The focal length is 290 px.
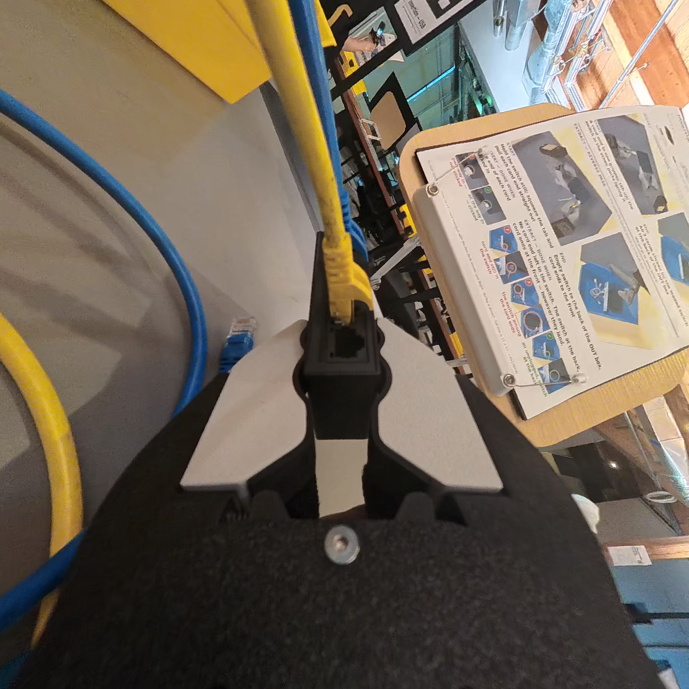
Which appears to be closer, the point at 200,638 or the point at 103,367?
the point at 200,638

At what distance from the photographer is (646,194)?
333 millimetres

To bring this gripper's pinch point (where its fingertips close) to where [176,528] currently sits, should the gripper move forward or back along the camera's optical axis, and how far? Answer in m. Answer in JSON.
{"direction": "back", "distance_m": 0.089}

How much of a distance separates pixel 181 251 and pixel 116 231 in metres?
0.030

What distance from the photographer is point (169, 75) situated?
197 mm

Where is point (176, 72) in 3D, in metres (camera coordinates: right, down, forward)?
(-0.120, -0.194, 0.206)

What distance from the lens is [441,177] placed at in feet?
0.955

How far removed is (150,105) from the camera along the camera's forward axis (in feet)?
0.555

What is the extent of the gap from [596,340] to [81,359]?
395 mm

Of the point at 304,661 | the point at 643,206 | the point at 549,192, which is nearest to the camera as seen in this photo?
the point at 304,661

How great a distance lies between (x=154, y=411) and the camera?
109 mm

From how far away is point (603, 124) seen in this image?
0.333 metres

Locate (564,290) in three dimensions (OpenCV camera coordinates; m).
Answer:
(0.224, -0.055, 0.294)

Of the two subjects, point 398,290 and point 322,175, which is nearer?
point 322,175

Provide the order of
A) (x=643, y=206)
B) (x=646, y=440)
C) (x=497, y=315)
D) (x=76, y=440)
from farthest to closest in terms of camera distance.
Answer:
(x=646, y=440)
(x=643, y=206)
(x=497, y=315)
(x=76, y=440)

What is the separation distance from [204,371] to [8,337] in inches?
2.23

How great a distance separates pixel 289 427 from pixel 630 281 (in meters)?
0.404

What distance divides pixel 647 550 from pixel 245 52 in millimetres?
6550

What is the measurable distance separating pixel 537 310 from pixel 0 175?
0.361m

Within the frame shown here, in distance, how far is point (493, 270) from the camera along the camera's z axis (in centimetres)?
28.5

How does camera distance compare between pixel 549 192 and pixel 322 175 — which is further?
pixel 549 192

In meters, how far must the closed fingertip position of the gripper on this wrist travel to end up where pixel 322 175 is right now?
0.080

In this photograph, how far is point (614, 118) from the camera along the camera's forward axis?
13.35 inches

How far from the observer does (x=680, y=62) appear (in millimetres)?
2704

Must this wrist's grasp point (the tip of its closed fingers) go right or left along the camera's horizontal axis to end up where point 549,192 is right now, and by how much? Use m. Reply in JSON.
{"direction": "right", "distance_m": 0.219}

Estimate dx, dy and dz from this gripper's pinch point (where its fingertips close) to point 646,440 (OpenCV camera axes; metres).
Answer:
(4.660, 1.491, 4.317)

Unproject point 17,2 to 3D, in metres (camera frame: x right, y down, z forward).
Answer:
(-0.135, -0.141, 0.119)
